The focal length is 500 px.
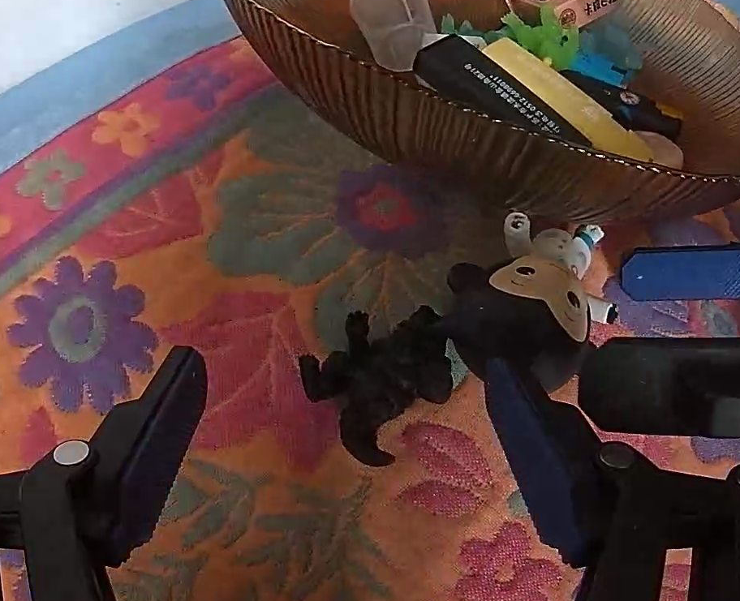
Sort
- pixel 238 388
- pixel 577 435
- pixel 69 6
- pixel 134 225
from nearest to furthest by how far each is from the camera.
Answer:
pixel 577 435
pixel 238 388
pixel 134 225
pixel 69 6

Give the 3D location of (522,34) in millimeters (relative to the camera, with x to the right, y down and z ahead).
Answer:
(80, -131, 216)

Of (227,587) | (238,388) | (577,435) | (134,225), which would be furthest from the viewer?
(134,225)

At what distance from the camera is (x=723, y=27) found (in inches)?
7.52

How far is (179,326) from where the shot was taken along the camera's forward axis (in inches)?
5.64

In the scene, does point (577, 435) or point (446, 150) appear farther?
point (446, 150)

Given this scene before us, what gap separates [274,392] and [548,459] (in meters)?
0.082

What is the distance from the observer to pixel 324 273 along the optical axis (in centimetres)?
16.0

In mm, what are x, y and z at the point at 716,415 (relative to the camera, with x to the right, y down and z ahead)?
(58, 22, 68)

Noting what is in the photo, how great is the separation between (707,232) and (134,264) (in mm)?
243

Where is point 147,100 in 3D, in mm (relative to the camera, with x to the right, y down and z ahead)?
(-96, -84, 186)

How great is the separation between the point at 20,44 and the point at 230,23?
4.68 inches

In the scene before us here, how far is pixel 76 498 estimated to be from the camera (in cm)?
6.6

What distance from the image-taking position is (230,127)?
0.613 feet

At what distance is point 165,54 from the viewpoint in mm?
202

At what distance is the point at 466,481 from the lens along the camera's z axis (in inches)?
5.20

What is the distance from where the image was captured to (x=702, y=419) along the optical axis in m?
0.070

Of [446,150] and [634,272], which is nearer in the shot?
[446,150]

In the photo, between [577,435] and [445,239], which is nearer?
[577,435]

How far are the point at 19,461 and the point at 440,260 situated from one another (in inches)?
5.86

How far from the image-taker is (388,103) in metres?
0.111

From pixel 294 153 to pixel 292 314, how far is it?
69 millimetres
